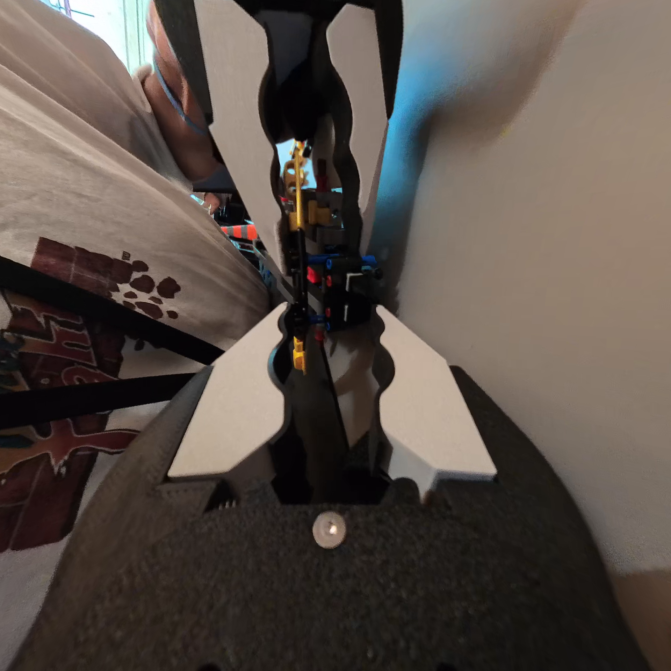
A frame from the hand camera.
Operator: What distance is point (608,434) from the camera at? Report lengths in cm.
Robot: 7.1 cm
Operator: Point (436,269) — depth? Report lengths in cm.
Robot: 13.0 cm
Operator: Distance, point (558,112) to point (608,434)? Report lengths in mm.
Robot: 98 mm
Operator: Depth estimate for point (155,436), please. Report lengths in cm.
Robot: 7.0 cm
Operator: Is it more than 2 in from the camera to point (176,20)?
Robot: yes
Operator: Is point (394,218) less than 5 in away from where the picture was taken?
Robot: no
